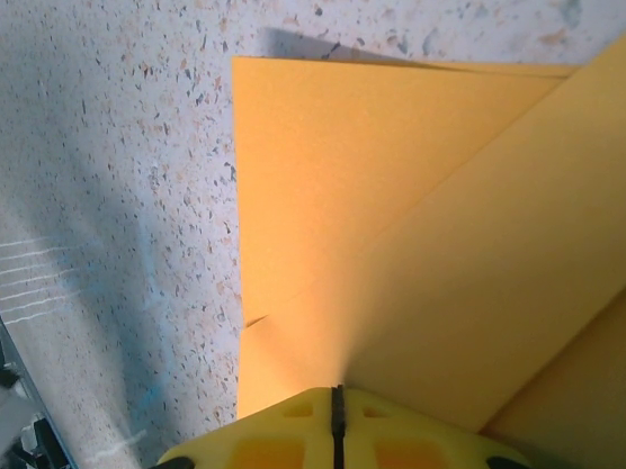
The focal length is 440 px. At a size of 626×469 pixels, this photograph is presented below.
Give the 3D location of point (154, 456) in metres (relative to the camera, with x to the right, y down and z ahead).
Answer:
(-0.073, 0.103, 0.203)

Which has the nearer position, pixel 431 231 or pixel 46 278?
pixel 431 231

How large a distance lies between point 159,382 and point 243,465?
12.5 cm

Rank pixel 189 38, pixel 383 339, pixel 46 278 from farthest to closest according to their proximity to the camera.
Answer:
pixel 46 278 > pixel 189 38 > pixel 383 339

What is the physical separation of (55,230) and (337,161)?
0.771 feet

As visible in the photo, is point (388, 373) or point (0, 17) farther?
point (0, 17)

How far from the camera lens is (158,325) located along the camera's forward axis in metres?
0.17

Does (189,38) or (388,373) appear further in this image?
(189,38)

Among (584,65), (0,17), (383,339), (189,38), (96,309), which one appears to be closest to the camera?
(584,65)

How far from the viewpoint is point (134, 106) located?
14.5cm

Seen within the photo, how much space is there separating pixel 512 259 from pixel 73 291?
0.838 feet

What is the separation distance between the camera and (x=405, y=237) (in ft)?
0.23

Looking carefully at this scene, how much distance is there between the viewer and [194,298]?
0.460 ft

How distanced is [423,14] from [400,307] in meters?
0.05

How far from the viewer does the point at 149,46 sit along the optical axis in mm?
130

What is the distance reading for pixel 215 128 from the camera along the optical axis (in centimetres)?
11.2

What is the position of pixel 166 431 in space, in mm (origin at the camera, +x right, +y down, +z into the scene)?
(-62, 83, 184)

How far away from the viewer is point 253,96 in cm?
9.4

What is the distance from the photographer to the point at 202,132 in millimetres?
118

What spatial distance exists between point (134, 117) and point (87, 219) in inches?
3.26

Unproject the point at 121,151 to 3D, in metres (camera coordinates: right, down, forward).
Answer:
(-0.069, -0.030, 0.162)

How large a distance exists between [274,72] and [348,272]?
0.137ft

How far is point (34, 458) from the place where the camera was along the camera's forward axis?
41.7cm
